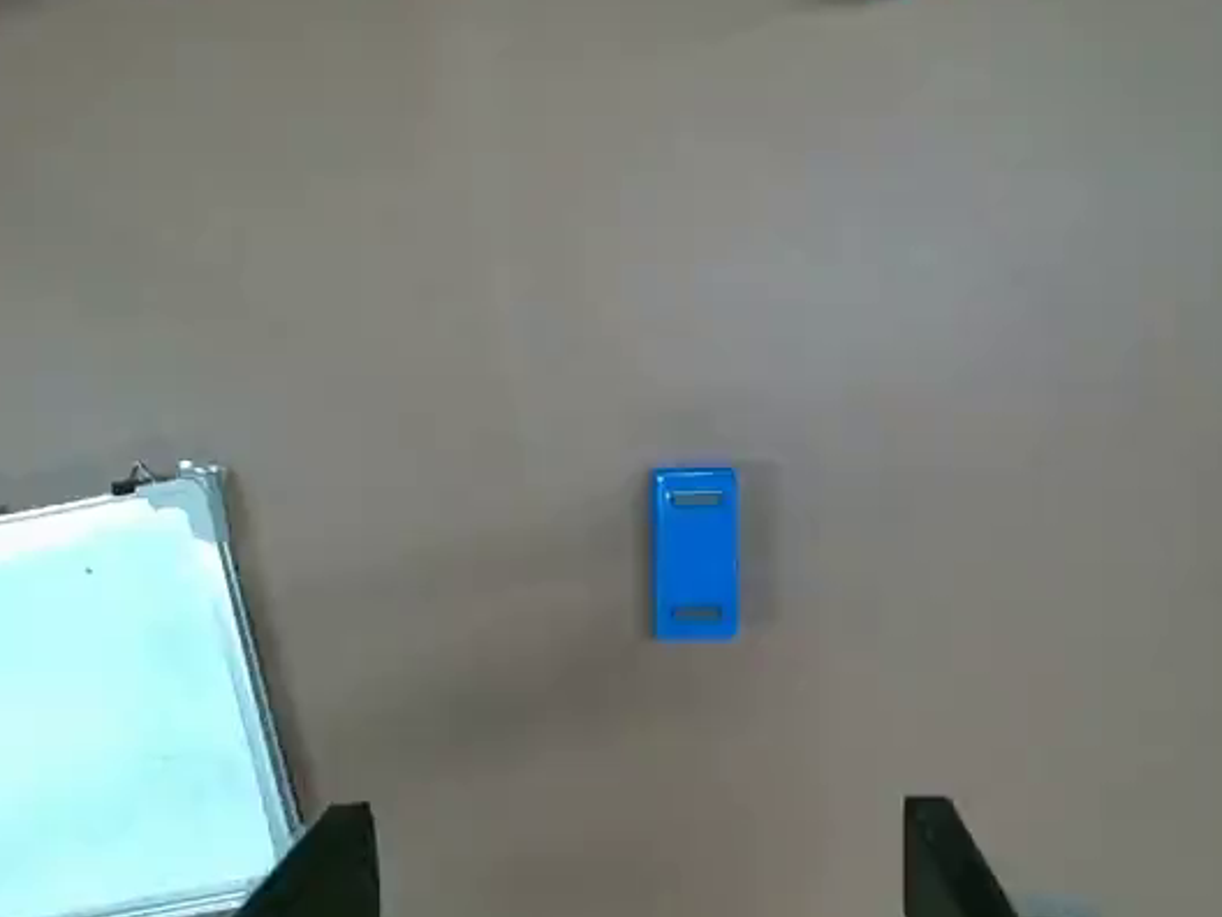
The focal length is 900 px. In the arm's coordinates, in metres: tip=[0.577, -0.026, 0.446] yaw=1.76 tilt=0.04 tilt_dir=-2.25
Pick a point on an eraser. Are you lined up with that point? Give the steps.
Eraser: at (695, 549)
Spot straight below the gripper: (703, 523)
Gap right in the picture ~ -0.005 m
Gap up in the picture ~ -0.016 m
Picture right, in the arm's axes = (cos(yaw), sin(yaw)) = (cos(1.76), sin(1.76)) = (-0.188, 0.982)
Picture up, in the arm's axes = (-sin(yaw), cos(yaw)) = (-0.982, -0.188)
Move = gap right * picture right + gap up * picture up = -0.005 * (-0.188, 0.982) + (-0.016) * (-0.982, -0.188) = (0.017, -0.002) m
Goal = tip + move = (0.577, -0.026) + (0.017, -0.002) = (0.594, -0.028) m
Distance to move = sqrt(0.017**2 + (-0.002)**2) = 0.017 m
Lined up (within 0.02 m)? 0.017 < 0.02, so yes
